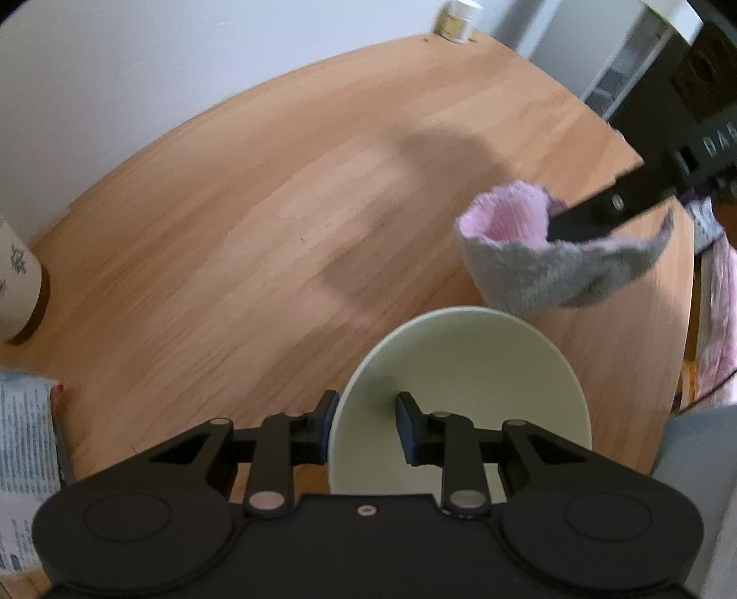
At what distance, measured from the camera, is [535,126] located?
34.2 centimetres

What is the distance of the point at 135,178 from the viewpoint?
22.0 centimetres

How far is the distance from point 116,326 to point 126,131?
16.7cm

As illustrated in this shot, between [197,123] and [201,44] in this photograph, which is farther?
[197,123]

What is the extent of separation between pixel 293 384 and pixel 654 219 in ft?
1.632

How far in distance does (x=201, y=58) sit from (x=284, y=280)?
21.5 centimetres

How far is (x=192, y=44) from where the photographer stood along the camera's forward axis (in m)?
0.187

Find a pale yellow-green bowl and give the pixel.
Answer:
[460, 396]

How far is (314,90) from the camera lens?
290mm

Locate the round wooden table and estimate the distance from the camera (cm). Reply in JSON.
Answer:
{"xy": [230, 230], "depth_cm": 21.9}

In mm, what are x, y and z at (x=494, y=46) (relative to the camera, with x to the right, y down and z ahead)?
(215, -459, 425)

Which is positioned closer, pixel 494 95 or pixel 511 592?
pixel 511 592

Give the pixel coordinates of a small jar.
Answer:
(455, 18)

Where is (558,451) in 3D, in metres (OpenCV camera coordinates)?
(0.049, 0.035, 0.074)

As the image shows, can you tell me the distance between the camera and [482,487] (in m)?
0.062

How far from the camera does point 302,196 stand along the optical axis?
239 mm

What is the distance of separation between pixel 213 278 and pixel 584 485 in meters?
0.217

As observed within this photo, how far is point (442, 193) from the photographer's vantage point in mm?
266

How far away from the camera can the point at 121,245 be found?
199 mm

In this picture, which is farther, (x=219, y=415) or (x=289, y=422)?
(x=219, y=415)
